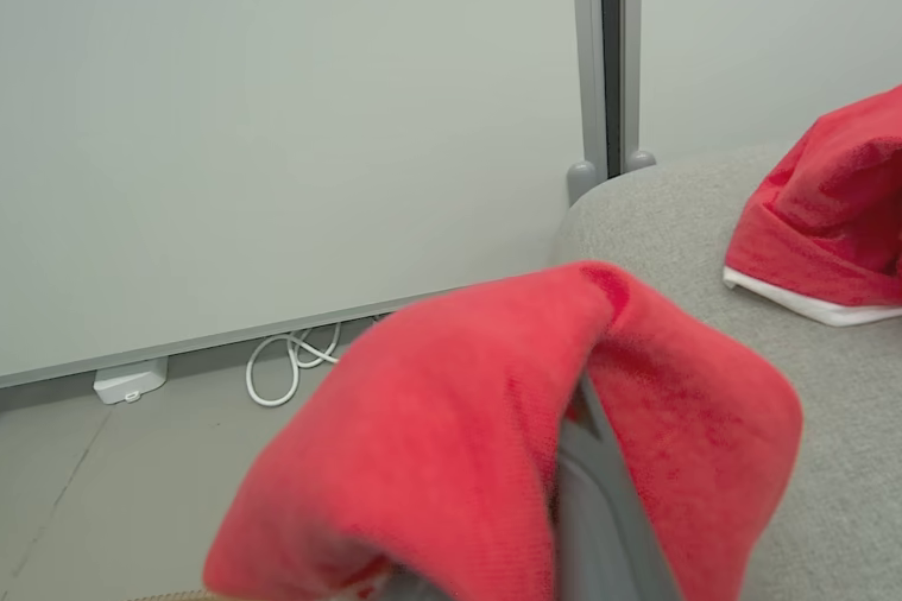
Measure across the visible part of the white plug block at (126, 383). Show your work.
Real size ~ 9.9 cm
Edges: (96, 390), (166, 375)
Size in the image = sqrt((166 - 96)**2 + (390 - 375)**2) = 72 px
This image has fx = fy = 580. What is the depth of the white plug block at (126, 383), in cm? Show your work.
Distance = focal length * real size / size in the image = 580 * 9.9 / 72 = 79.8 cm
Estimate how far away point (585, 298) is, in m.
0.088
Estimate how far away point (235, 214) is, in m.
0.719
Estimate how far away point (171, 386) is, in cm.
86.6
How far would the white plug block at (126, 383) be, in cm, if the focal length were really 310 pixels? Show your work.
Distance = focal length * real size / size in the image = 310 * 9.9 / 72 = 42.6 cm
